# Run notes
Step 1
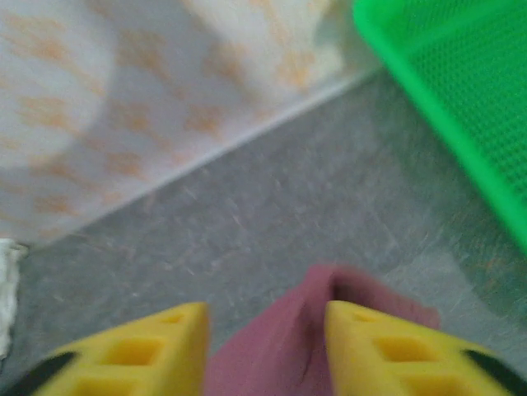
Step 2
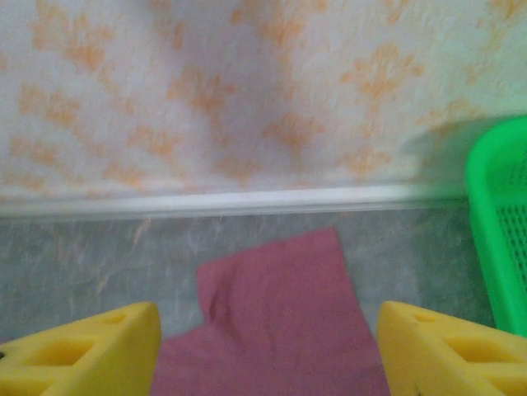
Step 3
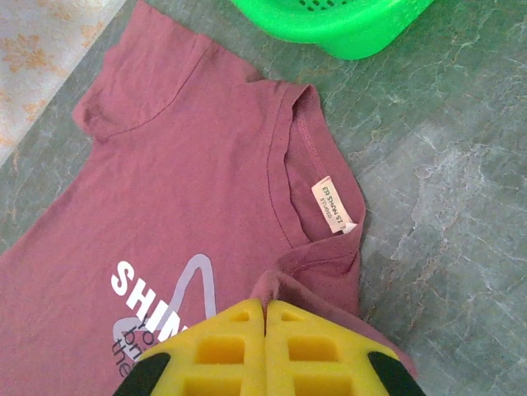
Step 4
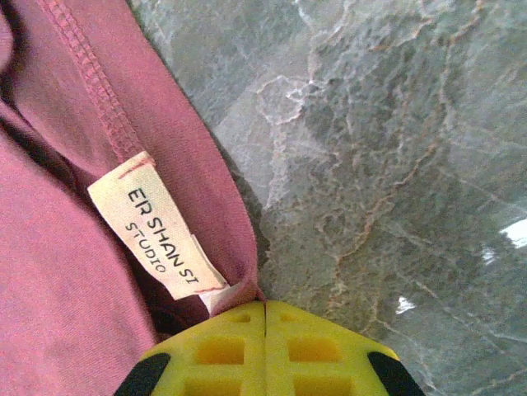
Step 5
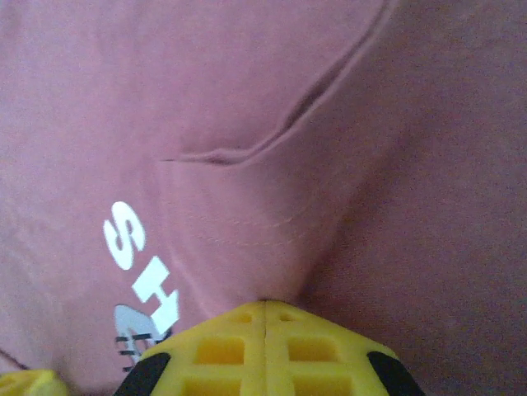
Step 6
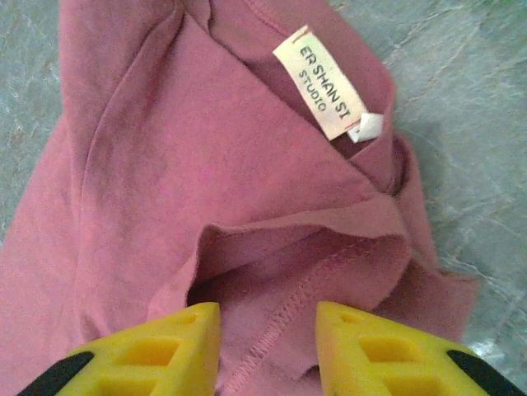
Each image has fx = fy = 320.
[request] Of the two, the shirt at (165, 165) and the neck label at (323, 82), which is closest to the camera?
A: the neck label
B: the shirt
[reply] A
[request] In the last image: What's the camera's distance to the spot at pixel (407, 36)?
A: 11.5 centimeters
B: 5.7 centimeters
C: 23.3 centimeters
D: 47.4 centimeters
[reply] A
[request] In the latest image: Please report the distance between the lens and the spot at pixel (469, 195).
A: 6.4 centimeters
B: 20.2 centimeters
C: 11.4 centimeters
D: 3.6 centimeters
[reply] C
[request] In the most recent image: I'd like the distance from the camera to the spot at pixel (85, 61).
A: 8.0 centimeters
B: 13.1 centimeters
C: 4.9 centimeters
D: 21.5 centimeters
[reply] B
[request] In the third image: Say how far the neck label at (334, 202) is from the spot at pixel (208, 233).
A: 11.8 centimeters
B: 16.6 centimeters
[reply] A
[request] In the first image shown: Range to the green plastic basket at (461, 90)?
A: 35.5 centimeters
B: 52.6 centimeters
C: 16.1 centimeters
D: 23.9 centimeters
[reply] A
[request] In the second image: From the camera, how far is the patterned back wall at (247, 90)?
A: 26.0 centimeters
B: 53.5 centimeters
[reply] A
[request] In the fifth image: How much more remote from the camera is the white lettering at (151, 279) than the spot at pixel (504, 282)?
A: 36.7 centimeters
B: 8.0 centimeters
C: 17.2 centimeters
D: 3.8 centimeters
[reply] B
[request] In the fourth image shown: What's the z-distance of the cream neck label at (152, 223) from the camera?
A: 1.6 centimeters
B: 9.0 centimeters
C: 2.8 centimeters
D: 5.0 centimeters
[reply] B
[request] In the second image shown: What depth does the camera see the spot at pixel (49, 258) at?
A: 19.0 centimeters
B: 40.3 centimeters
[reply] B
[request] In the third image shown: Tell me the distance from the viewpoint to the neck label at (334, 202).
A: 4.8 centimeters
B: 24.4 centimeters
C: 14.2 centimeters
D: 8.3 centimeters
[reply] B
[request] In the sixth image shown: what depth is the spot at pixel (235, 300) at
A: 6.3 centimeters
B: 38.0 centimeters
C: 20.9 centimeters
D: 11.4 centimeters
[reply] D
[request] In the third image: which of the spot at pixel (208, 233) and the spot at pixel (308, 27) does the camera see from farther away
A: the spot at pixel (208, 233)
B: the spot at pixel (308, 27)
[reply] A
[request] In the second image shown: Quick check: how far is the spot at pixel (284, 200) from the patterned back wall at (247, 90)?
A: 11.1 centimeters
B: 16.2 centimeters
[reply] B
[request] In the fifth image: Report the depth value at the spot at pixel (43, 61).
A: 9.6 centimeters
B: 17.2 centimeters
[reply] B
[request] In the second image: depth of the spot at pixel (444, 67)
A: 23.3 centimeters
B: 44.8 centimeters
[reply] A
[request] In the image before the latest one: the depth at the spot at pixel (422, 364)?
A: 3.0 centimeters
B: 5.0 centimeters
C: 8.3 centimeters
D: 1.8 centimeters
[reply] C
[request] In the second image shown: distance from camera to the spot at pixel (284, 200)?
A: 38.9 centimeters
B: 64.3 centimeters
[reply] A
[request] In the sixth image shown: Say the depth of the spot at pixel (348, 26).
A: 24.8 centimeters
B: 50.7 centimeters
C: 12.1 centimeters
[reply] C
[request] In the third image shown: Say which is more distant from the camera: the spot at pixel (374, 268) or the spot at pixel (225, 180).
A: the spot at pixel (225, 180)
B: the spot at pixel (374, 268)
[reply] A
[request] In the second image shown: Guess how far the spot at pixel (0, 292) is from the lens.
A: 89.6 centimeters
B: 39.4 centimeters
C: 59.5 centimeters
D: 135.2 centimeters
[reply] B
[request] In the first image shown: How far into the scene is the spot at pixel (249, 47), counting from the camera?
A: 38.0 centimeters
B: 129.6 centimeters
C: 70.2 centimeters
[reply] A
